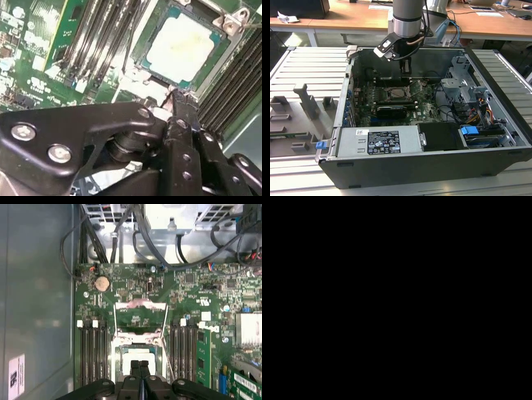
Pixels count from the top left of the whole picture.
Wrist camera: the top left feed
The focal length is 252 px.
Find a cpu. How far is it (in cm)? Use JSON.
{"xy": [181, 46], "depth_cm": 19.4}
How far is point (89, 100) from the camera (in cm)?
22.9
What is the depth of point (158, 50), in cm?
19.6
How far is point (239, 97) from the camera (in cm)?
22.6
